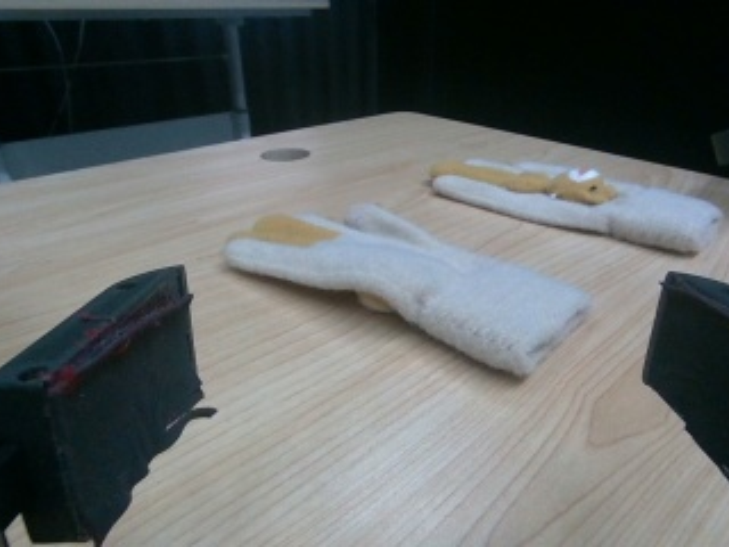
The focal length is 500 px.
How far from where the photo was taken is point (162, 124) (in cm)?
155.4

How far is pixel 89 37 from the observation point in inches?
61.12

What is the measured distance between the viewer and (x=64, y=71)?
1547mm

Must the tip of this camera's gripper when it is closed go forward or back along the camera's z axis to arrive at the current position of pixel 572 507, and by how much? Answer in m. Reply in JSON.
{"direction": "forward", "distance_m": 0.034}

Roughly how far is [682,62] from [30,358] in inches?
28.02

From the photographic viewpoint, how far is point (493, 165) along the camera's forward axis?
15.72 inches

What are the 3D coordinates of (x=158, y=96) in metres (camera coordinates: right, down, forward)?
(-0.714, -0.612, 1.721)

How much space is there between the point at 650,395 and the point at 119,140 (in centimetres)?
162.0

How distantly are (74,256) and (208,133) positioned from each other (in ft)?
4.764

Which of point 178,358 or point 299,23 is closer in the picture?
point 178,358

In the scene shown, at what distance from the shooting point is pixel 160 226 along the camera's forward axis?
1.120 feet

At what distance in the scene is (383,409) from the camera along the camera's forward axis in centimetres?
18.5

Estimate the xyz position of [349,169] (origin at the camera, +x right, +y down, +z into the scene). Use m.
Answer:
(-0.014, -0.095, 0.456)

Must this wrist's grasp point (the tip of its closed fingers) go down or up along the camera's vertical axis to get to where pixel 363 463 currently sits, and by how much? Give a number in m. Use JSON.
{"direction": "down", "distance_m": 0.055}

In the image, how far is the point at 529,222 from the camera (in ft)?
1.117

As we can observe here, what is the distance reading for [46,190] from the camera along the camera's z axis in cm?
41.3

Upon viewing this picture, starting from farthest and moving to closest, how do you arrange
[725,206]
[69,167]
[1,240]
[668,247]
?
[69,167], [725,206], [1,240], [668,247]

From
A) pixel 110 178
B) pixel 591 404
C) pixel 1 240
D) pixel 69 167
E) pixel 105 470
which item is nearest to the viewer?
pixel 105 470

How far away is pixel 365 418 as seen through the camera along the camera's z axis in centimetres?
18.1

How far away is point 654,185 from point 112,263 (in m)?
0.416

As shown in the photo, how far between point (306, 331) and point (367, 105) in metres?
1.935

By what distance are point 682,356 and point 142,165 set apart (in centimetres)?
49.2

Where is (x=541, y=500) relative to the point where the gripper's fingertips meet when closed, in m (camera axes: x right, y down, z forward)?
(0.042, 0.062, 0.036)

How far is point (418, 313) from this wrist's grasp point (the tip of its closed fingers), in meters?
0.096

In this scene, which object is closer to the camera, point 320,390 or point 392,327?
point 320,390

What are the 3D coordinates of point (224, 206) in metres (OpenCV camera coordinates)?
(-0.106, -0.051, 0.376)
